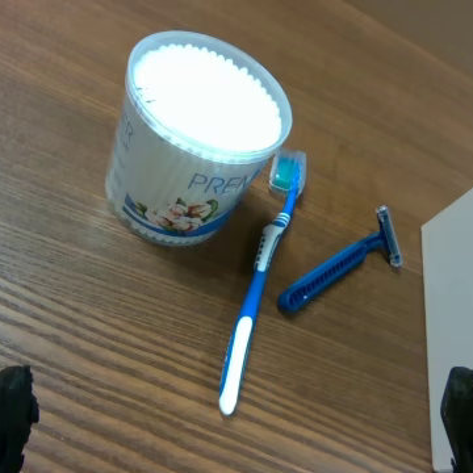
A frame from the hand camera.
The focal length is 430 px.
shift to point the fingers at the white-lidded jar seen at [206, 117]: left: 1.5 cm / up: 3.6 cm
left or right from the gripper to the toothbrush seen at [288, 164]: right
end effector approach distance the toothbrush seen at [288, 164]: 22.6 cm
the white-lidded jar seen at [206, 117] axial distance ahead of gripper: 12.5 cm
